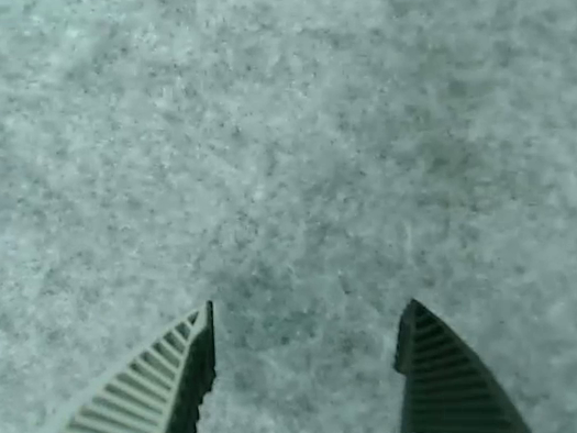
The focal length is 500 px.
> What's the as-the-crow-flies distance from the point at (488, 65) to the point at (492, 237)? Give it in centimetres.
Approximately 5.1 centimetres.
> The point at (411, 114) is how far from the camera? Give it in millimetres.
Estimated at 148 millimetres.
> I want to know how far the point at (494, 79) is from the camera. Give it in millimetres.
Roughly 152 millimetres from the viewpoint.
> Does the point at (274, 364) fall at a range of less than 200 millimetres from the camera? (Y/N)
Y
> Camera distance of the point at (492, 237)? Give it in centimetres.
It's 15.0 centimetres away.
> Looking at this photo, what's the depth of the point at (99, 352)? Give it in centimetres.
13.5 centimetres or so.
